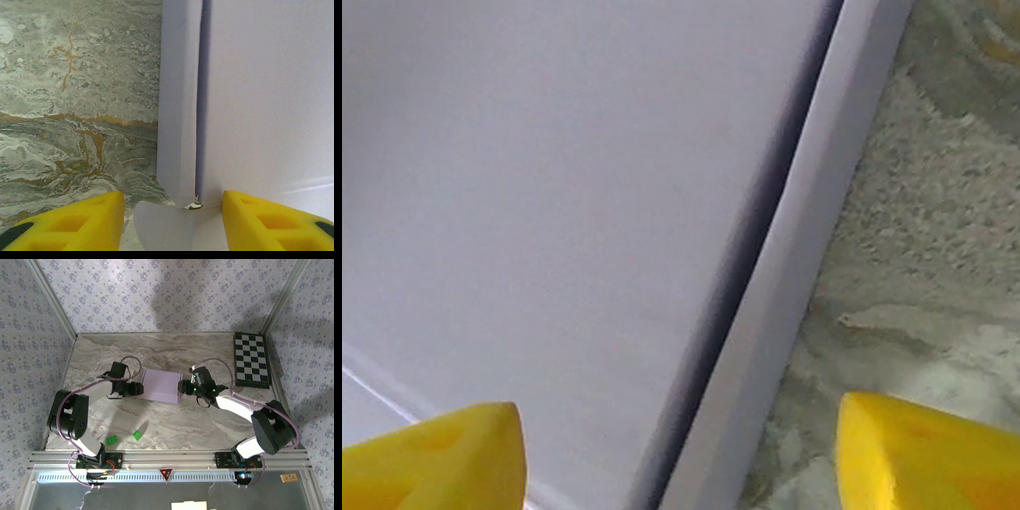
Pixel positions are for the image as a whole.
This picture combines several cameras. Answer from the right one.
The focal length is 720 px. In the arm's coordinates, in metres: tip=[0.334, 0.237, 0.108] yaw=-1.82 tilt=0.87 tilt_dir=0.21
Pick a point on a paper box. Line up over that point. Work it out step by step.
Paper box: at (542, 180)
Going straight down, the gripper lands at: (856, 414)
Gap right in the image ≈ -0.061 m
Gap up in the image ≈ 0.056 m
Image right, in the arm's axes = (cos(yaw), sin(yaw)) = (cos(-1.82), sin(-1.82)) = (-0.247, -0.969)
Image up, in the arm's axes = (-sin(yaw), cos(yaw)) = (0.969, -0.247)
Move = gap right · image right + gap up · image up = -0.061 · (-0.247, -0.969) + 0.056 · (0.969, -0.247) = (0.069, 0.045) m
New position = tip + move = (0.334, 0.237) + (0.069, 0.045) = (0.403, 0.282) m
Length of the move = √(0.069² + 0.045²) = 0.082 m
Lined up before moving (within 0.02 m)? 0.082 ≥ 0.02, so no
